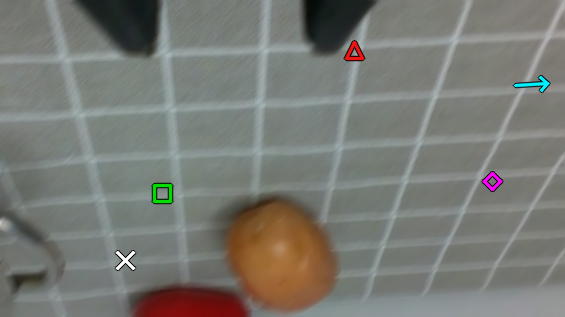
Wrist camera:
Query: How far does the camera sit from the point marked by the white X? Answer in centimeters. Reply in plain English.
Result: The camera is 48.3 centimeters from the point marked by the white X.
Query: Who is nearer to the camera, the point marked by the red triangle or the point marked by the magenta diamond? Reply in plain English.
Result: The point marked by the red triangle is nearer the lens.
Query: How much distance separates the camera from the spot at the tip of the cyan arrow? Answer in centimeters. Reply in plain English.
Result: The spot at the tip of the cyan arrow sits about 38.2 centimeters away.
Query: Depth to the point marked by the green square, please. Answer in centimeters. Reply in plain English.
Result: It's roughly 42.6 centimeters from the lens.
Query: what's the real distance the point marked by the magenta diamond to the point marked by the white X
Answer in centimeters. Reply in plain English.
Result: I'd say 24.5 centimeters.
